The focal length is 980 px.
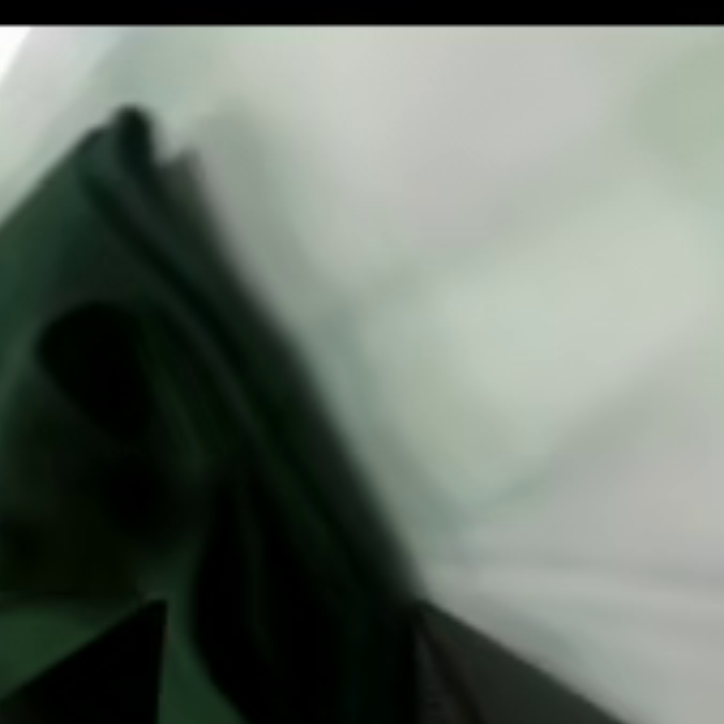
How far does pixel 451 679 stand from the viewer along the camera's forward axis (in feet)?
0.537

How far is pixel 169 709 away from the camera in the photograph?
0.247 metres

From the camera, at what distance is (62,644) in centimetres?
28.5

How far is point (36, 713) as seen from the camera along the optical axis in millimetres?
131
